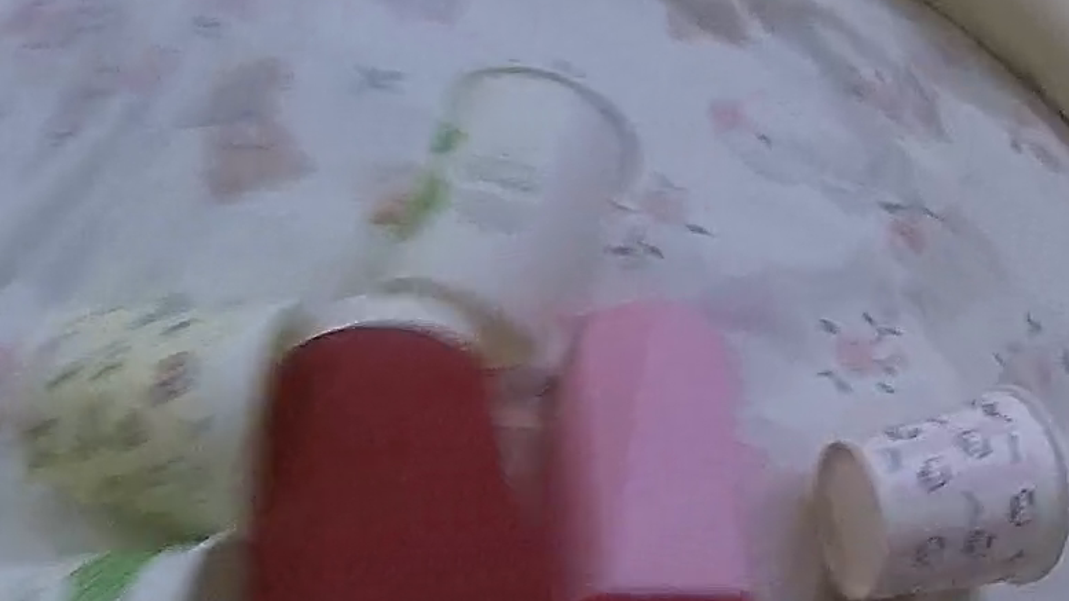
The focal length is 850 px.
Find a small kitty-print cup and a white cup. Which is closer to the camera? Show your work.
Small kitty-print cup: at (962, 498), depth ≈ 22.3 cm
White cup: at (534, 157), depth ≈ 24.8 cm
Depths: 22.3 < 24.8
Closer: small kitty-print cup
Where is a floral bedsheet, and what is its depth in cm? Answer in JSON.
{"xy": [136, 14], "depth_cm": 33.0}
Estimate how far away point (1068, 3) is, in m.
0.339
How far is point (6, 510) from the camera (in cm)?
23.1
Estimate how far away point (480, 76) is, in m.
0.265
